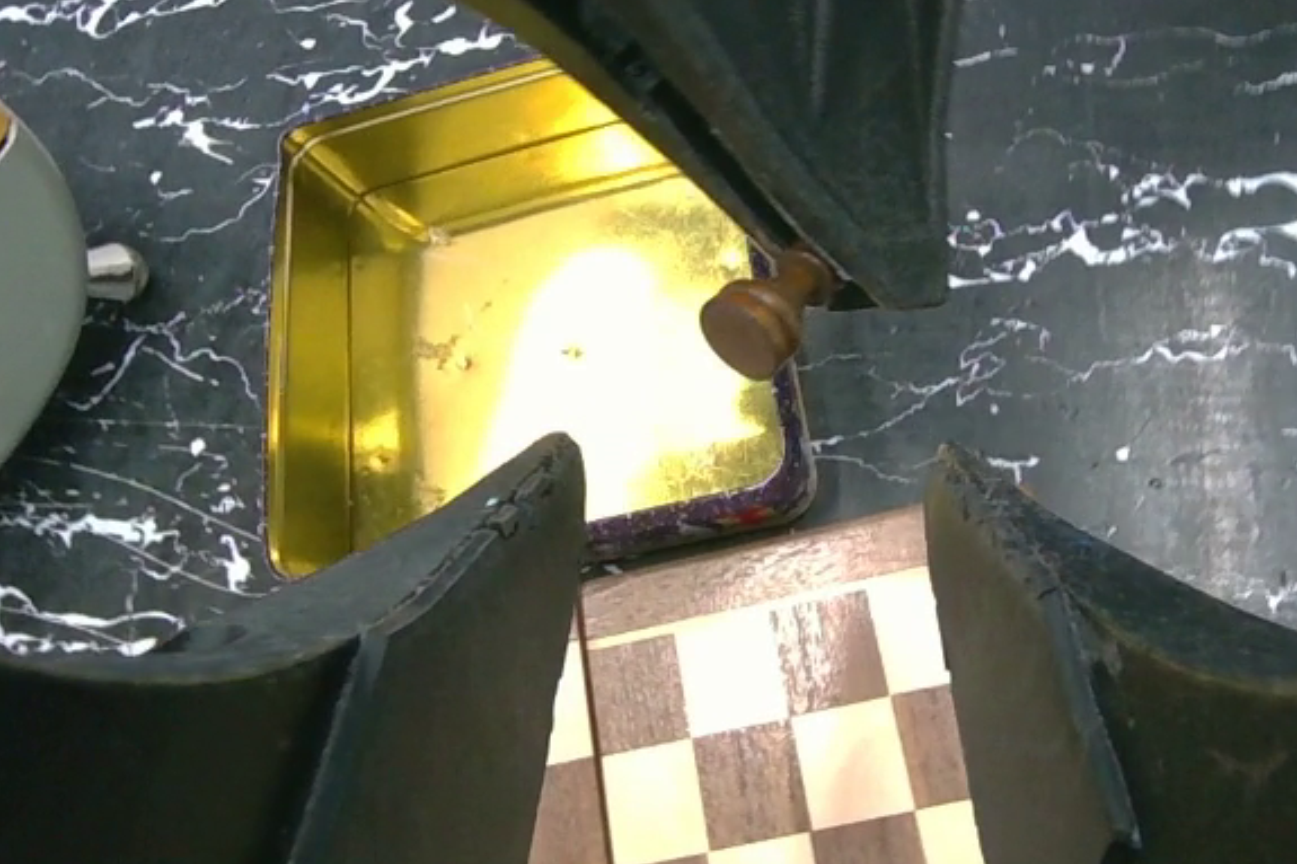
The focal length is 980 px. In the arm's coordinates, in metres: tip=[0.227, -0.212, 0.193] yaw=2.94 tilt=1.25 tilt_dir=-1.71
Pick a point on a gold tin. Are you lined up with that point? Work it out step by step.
Gold tin: at (312, 357)
Spot straight below the gripper: (854, 584)
Error right in the picture ≈ -0.193 m
Error up in the picture ≈ 0.083 m
Picture right, in the arm's axes = (cos(yaw), sin(yaw)) = (cos(2.94), sin(2.94)) = (-0.980, 0.200)
Picture up, in the arm's axes = (-sin(yaw), cos(yaw)) = (-0.200, -0.980)
Move = error right · picture right + error up · picture up = -0.193 · (-0.980, 0.200) + 0.083 · (-0.200, -0.980) = (0.173, -0.120) m
Goal = tip + move = (0.227, -0.212) + (0.173, -0.120) = (0.400, -0.332) m
Length of the move = √(0.173² + (-0.120)²) = 0.211 m
Lined up (within 0.02 m)? 0.211 ≥ 0.02, so no
